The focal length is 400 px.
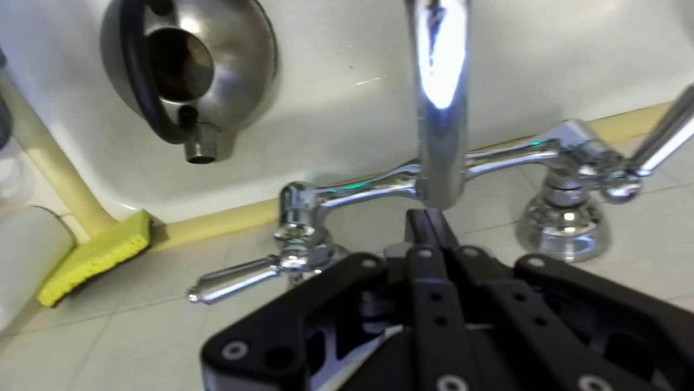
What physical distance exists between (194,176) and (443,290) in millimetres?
457

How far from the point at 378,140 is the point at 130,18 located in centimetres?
27.4

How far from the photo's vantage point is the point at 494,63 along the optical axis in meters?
0.512

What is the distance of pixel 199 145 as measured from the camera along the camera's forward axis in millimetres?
443

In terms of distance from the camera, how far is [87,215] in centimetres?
46.0

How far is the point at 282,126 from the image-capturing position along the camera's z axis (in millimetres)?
556

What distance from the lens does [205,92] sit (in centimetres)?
42.9

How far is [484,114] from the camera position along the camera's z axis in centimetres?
46.4

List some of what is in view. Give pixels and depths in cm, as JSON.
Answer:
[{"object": "steel kettle", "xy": [238, 60], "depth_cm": 44.9}]

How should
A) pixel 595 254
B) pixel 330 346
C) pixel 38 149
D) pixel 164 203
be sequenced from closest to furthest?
pixel 330 346 < pixel 595 254 < pixel 38 149 < pixel 164 203

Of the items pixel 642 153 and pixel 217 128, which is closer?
pixel 642 153

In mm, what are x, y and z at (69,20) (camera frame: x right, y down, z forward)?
(-316, -199, 449)

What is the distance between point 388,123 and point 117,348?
1.221 ft

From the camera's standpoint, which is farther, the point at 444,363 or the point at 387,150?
the point at 387,150

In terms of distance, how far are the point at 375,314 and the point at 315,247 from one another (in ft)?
0.483

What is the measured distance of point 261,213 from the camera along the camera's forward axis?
0.480 metres

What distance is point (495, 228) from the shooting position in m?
0.367

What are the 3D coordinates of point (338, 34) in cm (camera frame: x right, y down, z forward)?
(-1.5, -21.4, 52.5)
